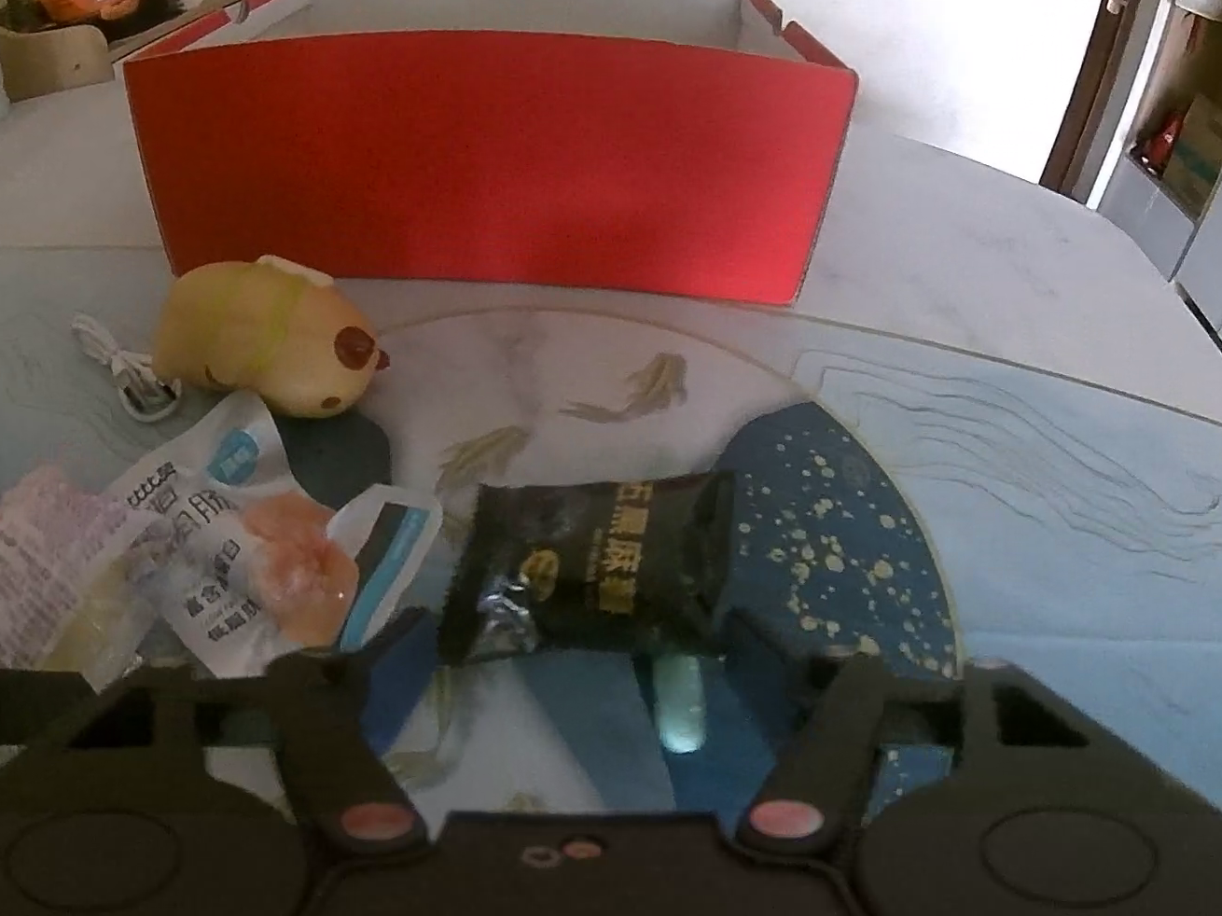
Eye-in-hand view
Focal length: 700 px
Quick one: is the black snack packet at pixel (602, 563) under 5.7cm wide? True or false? true
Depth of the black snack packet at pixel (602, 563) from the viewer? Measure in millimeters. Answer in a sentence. The black snack packet at pixel (602, 563) has a depth from the camera of 141mm.
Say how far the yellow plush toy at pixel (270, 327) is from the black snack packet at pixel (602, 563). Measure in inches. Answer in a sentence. Measured point to point, the yellow plush toy at pixel (270, 327) and the black snack packet at pixel (602, 563) are 4.9in apart.
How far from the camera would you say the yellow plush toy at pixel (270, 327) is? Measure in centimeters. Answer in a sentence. The distance between the lens and the yellow plush toy at pixel (270, 327) is 19.1cm.
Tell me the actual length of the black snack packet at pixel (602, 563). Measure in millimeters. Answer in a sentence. End to end, the black snack packet at pixel (602, 563) spans about 58mm.
